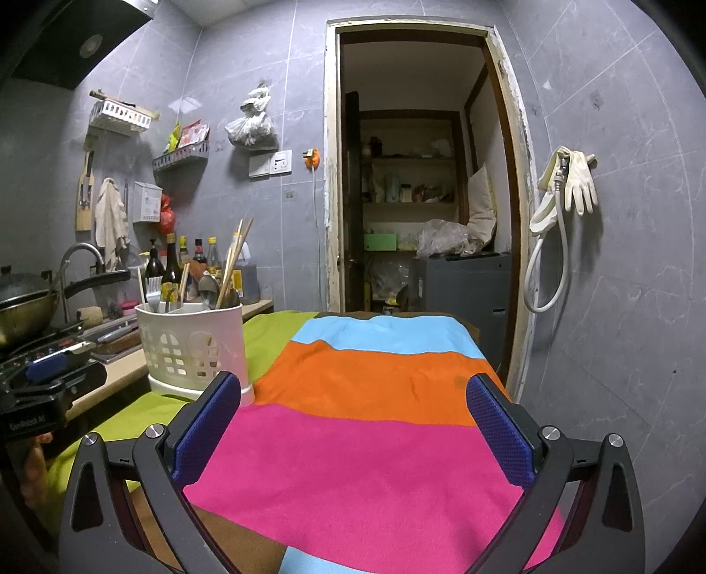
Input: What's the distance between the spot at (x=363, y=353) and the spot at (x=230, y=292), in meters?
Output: Around 0.246 m.
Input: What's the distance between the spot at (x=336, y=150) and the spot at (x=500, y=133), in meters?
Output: Around 1.049 m.
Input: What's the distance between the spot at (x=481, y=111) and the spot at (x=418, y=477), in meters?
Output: Around 2.036 m.
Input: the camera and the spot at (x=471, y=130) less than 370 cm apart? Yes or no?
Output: Yes.
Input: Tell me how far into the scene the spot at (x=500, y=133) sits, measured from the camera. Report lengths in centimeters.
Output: That's 117.8 cm.
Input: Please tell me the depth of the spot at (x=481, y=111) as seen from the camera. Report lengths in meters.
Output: Maybe 1.384 m.
